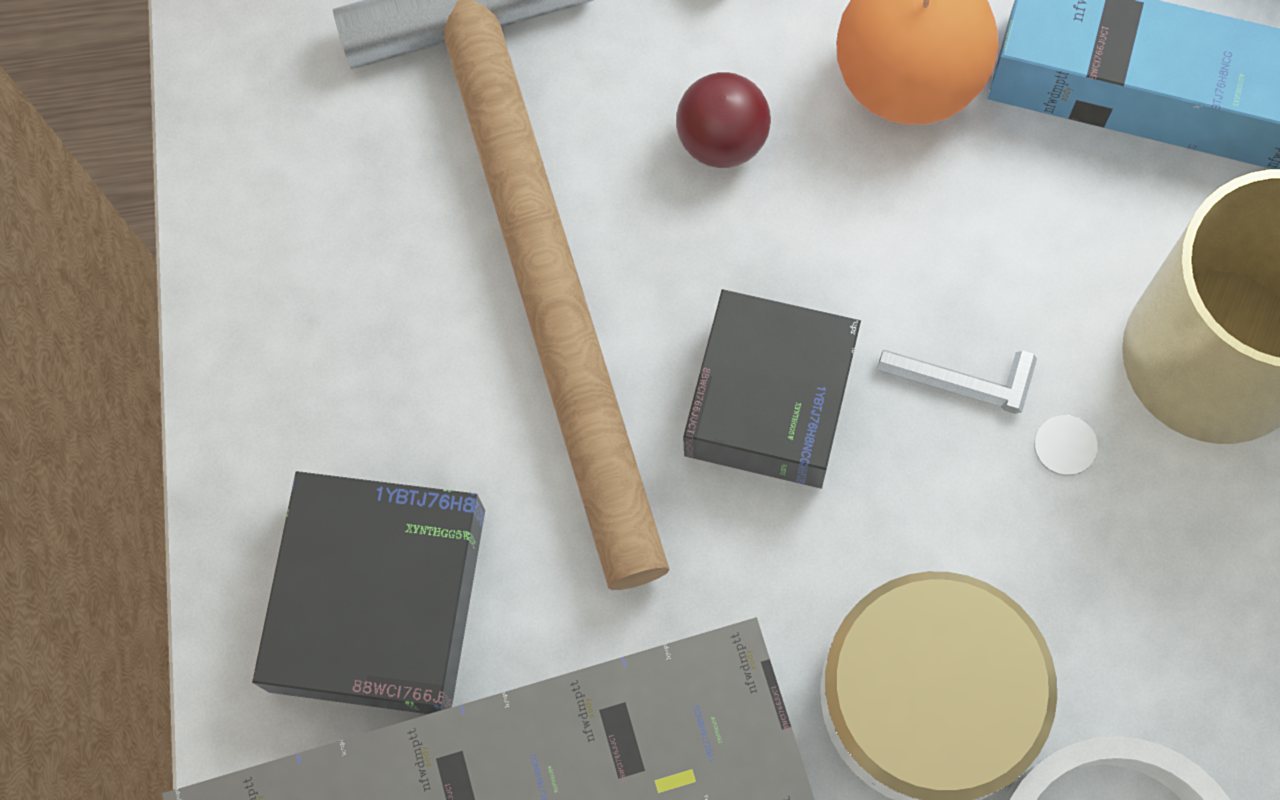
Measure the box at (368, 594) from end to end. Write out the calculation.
True size ≈ 8.5 cm
Edges: (350, 703), (388, 482)
Size in pixels = √((388 - 350)² + (703 - 482)²) = 224 px
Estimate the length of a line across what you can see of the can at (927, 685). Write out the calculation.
True size ≈ 8.5 cm
Edges: (821, 685), (1056, 685)
Size in pixels = 1056 - 821 = 235 px
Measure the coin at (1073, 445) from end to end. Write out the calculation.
True size ≈ 2.5 cm
Edges: (1034, 445), (1097, 445)
Size in pixels = 1097 - 1034 = 63 px
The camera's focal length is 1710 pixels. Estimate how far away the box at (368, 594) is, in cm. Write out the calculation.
Distance from the camera = focal length · true size / size in pixels = 1710 · 8.5 / 224 = 64.9 cm
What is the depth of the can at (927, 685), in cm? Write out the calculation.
Distance from the camera = focal length · true size / size in pixels = 1710 · 8.5 / 235 = 61.9 cm
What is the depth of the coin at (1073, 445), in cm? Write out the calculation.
Distance from the camera = focal length · true size / size in pixels = 1710 · 2.5 / 63 = 67.9 cm
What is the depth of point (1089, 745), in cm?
62.7
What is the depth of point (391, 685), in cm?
64.0
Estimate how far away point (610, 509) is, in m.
0.660
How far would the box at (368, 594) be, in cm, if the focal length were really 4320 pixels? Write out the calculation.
Distance from the camera = focal length · true size / size in pixels = 4320 · 8.5 / 224 = 163.9 cm
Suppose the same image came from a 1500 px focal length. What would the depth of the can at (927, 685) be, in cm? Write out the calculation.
Distance from the camera = focal length · true size / size in pixels = 1500 · 8.5 / 235 = 54.3 cm
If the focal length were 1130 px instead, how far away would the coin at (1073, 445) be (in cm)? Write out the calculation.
Distance from the camera = focal length · true size / size in pixels = 1130 · 2.5 / 63 = 44.8 cm
